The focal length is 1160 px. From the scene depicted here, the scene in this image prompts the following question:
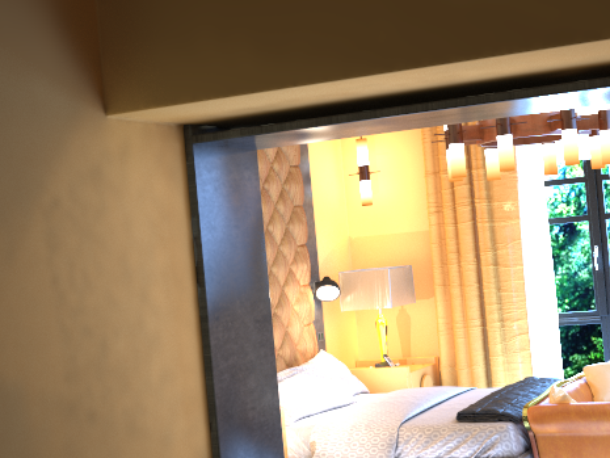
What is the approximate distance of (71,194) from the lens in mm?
4483

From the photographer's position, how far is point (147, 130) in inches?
196

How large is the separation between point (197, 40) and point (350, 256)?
5.16m

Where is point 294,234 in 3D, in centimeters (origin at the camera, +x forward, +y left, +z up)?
(852, 7, -4)

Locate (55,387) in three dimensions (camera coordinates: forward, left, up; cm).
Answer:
(430, 90, -58)

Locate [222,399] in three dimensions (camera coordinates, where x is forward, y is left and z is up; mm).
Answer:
(5221, 365, -761)

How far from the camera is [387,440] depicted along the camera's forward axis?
673cm

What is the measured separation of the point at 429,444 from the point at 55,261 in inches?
118

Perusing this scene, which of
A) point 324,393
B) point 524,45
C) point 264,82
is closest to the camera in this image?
point 524,45

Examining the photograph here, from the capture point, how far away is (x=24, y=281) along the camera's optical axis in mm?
4202

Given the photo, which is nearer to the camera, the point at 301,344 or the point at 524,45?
the point at 524,45

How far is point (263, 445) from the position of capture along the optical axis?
217 inches

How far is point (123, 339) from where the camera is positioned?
185 inches

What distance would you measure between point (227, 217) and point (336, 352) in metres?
3.92

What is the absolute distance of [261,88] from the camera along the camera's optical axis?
441cm

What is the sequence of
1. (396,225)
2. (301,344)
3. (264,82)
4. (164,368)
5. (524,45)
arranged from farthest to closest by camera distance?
(396,225) → (301,344) → (164,368) → (264,82) → (524,45)

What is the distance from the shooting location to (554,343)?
868 centimetres

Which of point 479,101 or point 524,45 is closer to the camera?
point 524,45

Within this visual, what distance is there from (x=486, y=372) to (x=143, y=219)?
15.1 feet

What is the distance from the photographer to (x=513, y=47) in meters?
3.96

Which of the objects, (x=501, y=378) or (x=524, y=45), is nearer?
(x=524, y=45)

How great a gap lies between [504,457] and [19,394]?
321 centimetres

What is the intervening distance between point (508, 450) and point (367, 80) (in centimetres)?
292
